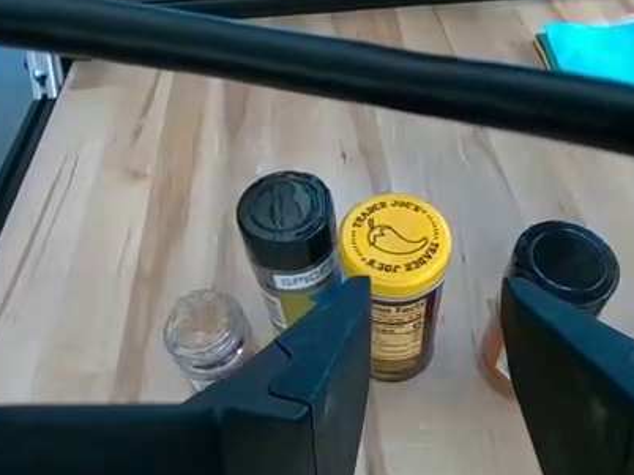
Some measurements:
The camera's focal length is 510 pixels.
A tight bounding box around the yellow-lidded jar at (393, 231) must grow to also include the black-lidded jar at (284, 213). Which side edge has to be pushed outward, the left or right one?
Left.
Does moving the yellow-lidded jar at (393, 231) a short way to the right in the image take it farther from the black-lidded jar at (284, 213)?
Yes.
